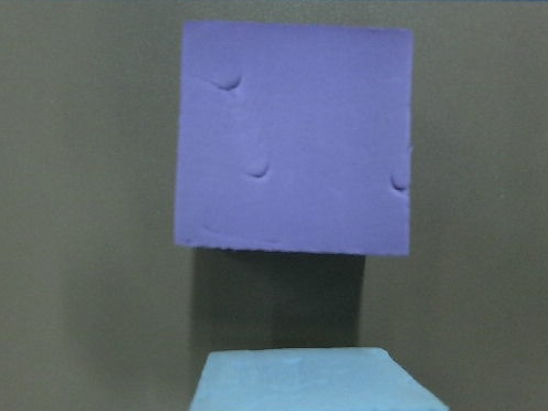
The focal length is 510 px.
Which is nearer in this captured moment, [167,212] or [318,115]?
[318,115]

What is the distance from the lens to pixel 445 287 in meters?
0.190

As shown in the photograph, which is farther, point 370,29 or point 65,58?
point 65,58

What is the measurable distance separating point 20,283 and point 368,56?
0.488ft

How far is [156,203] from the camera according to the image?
0.629 feet

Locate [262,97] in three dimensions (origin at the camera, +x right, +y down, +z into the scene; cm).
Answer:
(-0.3, -2.8, 13.3)

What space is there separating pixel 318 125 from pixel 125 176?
0.091 metres

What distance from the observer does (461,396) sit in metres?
0.187

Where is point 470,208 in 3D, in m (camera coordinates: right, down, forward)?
(0.073, 0.001, 0.192)

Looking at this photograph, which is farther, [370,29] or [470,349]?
[470,349]

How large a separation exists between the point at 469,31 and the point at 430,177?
0.189 feet

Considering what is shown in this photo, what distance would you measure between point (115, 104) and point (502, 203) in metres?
0.151

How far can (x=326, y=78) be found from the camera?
0.134 metres

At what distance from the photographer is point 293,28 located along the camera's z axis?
0.443 feet

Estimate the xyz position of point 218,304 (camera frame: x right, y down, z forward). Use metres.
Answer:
(-0.021, 0.037, 0.189)

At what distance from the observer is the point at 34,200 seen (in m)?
0.192

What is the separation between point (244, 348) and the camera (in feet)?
0.618

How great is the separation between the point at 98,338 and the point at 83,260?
30mm

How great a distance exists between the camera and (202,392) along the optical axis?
0.398 feet

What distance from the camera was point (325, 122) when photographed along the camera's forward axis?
5.22 inches

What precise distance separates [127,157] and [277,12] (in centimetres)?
8.0
